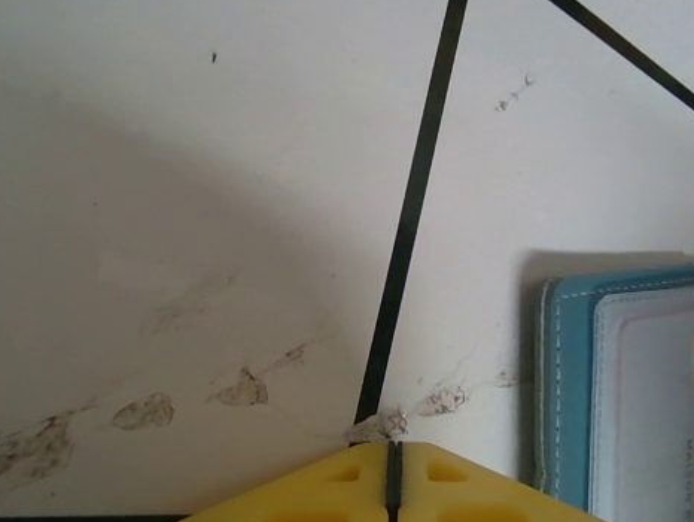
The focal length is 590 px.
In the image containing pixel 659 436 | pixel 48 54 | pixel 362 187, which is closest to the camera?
pixel 48 54

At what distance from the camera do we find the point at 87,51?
0.069 metres

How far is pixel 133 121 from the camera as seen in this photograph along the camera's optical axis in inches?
2.85

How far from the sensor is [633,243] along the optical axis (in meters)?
0.127

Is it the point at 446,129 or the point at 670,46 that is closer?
the point at 446,129

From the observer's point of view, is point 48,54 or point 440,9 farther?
point 440,9

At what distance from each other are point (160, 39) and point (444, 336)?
6.2 centimetres

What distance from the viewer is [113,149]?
71 mm

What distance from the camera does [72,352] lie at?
0.231 feet

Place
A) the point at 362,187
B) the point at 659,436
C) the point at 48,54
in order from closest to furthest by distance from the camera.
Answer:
the point at 48,54 → the point at 362,187 → the point at 659,436

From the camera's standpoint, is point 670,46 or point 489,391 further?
point 670,46

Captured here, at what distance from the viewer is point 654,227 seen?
0.131 meters

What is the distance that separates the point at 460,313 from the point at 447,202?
0.064 feet

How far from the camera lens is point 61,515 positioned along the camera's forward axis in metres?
0.071

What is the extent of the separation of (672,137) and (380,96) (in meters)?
0.083

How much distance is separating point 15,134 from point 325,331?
0.046m

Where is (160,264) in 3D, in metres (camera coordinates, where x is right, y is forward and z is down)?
(-0.023, 0.075, 0.000)

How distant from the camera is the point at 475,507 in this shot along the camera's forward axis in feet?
0.227

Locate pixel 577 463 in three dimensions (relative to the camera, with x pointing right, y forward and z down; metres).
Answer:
(0.042, 0.106, 0.037)

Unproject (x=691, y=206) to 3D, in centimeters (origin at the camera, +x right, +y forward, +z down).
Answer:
(8.5, 13.9, -1.3)

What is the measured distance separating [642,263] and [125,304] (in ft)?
0.360

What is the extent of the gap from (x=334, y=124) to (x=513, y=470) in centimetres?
7.3

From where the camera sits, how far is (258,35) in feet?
0.262
